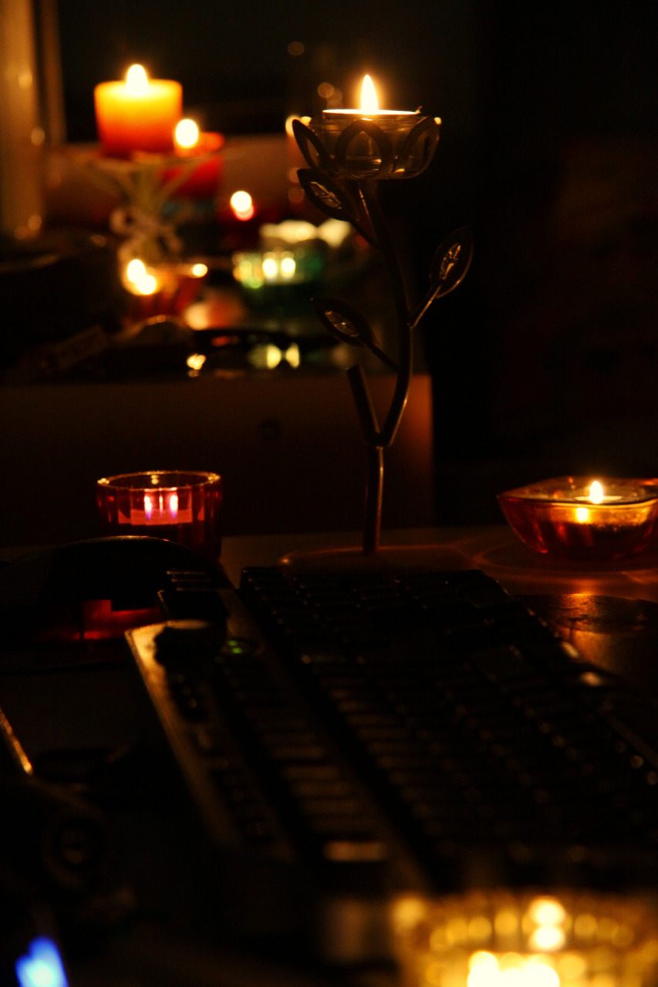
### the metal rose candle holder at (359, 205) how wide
7.6 cm

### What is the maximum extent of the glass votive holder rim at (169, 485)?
6.2 cm

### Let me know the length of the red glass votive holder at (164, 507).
6.1 cm

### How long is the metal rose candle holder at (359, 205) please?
20.5 cm

